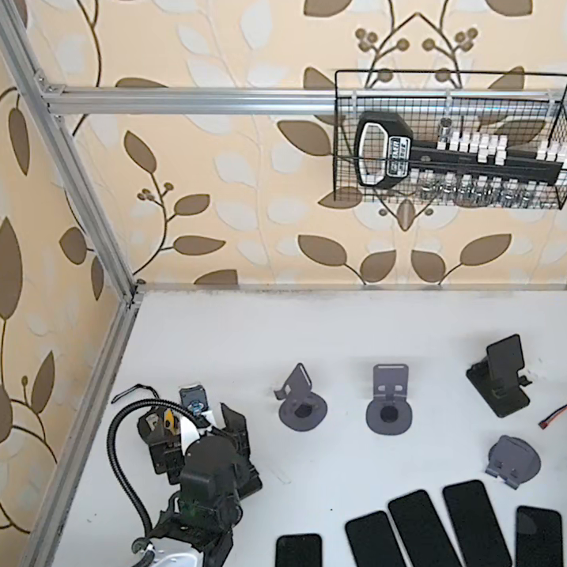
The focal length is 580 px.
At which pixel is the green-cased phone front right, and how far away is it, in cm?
(297, 560), 87.0 cm
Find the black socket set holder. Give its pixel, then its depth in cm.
(386, 149), 85.1 cm
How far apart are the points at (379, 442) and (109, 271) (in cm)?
67.6
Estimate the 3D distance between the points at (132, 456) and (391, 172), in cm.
63.9
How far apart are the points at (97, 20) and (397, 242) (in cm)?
62.4
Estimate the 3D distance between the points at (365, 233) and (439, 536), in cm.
59.4
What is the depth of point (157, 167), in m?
1.054
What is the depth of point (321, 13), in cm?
84.9
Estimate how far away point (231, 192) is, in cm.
109.1
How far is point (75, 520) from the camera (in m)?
0.931
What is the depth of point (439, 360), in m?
1.086
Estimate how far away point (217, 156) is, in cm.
104.1
